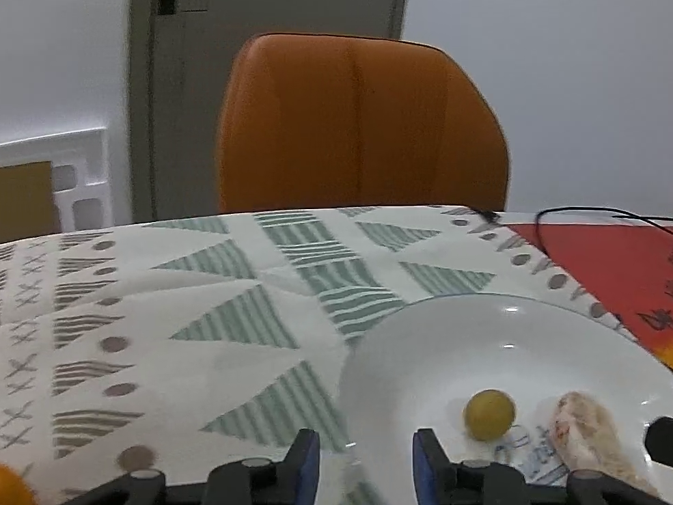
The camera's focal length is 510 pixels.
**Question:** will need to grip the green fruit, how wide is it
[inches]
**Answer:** ~1.1 inches.

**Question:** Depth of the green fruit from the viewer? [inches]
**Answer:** ~10.0 inches.

